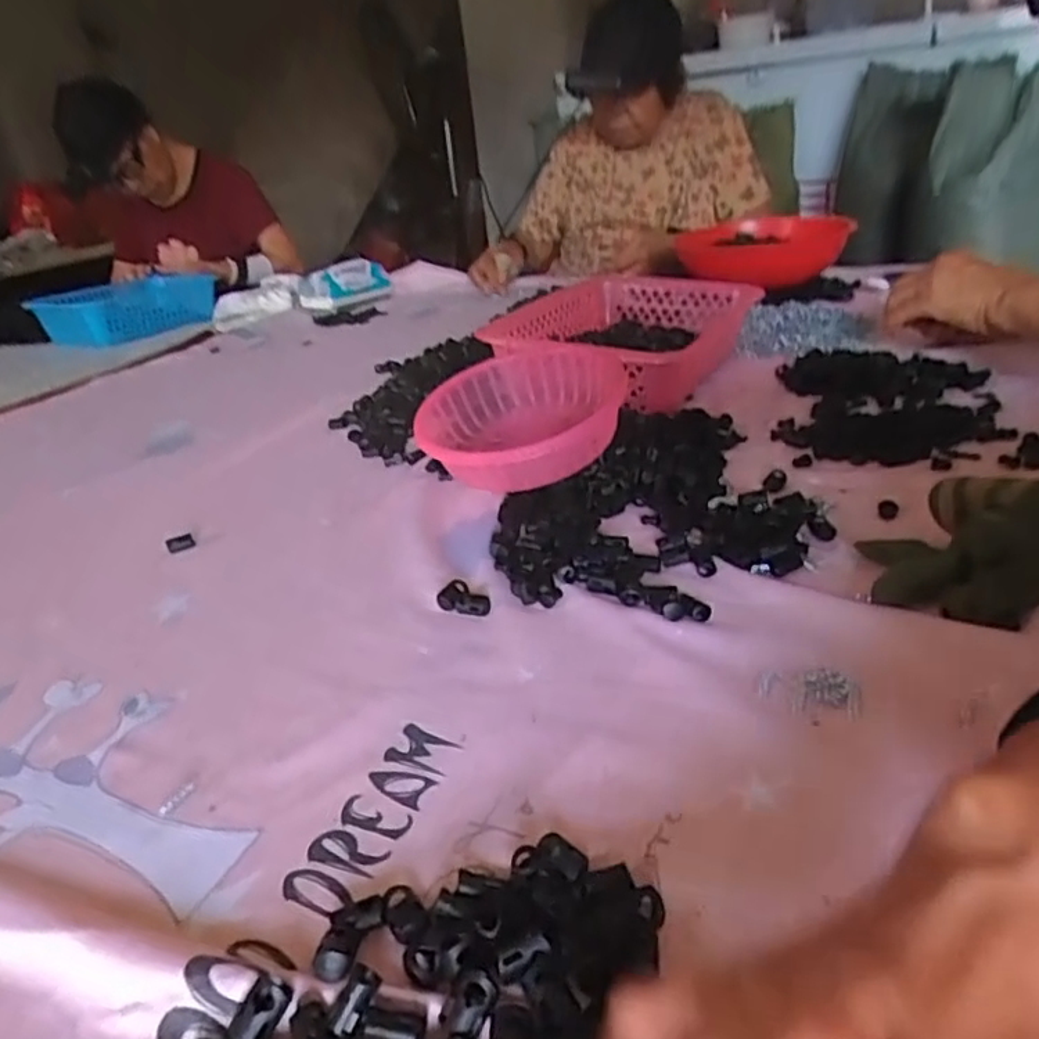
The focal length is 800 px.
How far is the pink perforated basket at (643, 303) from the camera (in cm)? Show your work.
Endpoints: (475, 333), (732, 352)
Actual size ≈ 27.8 cm
Size in the image = √((732 − 475)² + (352 − 333)²) = 258 px
Depth = focal length × actual size / size in the image = 800 × 27.8 / 258 = 86.2 cm
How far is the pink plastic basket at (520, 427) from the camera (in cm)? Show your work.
Endpoints: (426, 455), (627, 376)
Actual size ≈ 17.4 cm
Size in the image = √((627 − 426)² + (455 − 376)²) = 216 px
Depth = focal length × actual size / size in the image = 800 × 17.4 / 216 = 64.4 cm
